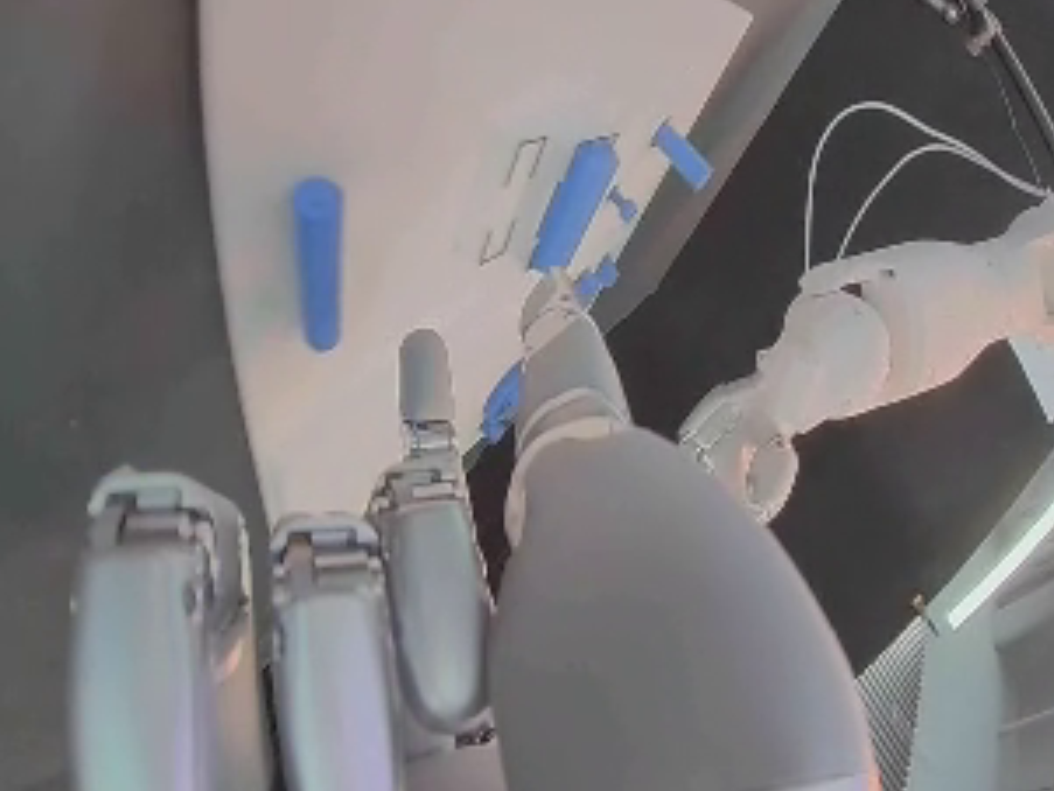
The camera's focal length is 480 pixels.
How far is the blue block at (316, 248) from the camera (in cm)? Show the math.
Actual span ≈ 4.6 cm
Edge pixels: (316, 176), (316, 348)
Apparent span = 348 − 176 = 172 px
Depth = focal length × actual span ÷ apparent span = 480 × 4.6 ÷ 172 = 12.8 cm
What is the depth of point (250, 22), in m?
0.073
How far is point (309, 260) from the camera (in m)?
0.120
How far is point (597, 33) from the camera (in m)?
0.169
